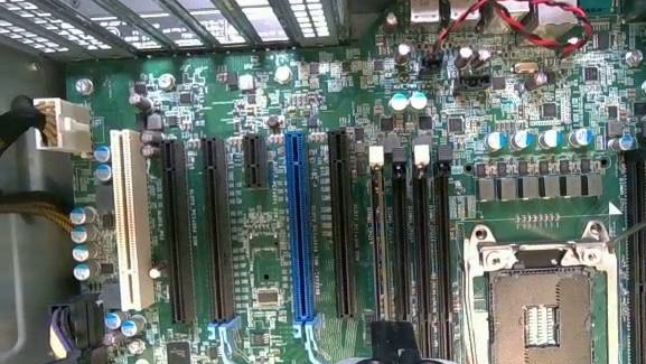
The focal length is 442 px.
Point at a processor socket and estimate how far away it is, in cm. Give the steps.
Location: (542, 317)
Edge pixels: (474, 306), (618, 304)
Size in pixels = √((618 - 474)² + (306 - 304)²) = 144 px
Real size ≈ 7.1 cm
Distance = focal length · real size / size in pixels = 442 · 7.1 / 144 = 21.8 cm
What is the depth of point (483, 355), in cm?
21.7
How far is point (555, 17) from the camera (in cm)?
18.4
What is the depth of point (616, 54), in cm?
21.2
